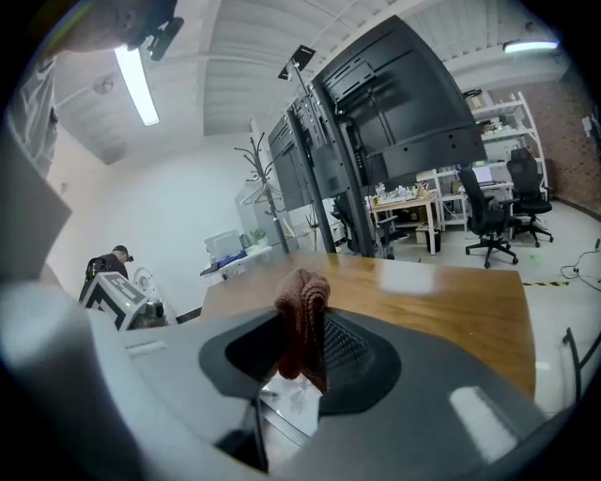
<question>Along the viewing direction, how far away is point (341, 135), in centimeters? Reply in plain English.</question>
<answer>From the viewpoint of this photo, point (341, 135) is 43.9 cm away.</answer>
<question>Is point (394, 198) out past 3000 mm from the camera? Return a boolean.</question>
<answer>False</answer>
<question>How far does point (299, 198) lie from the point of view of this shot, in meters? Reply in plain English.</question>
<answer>Point (299, 198) appears at a camera distance of 0.934 m.</answer>
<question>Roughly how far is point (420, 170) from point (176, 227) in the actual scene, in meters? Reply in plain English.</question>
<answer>Point (176, 227) lies at a distance from point (420, 170) of about 2.579 m.</answer>
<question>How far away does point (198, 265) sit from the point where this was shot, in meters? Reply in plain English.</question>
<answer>The range from the camera to point (198, 265) is 1.827 m.</answer>
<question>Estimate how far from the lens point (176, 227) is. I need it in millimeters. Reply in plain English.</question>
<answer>Along the camera's viewing axis, point (176, 227) is 1671 mm out.</answer>
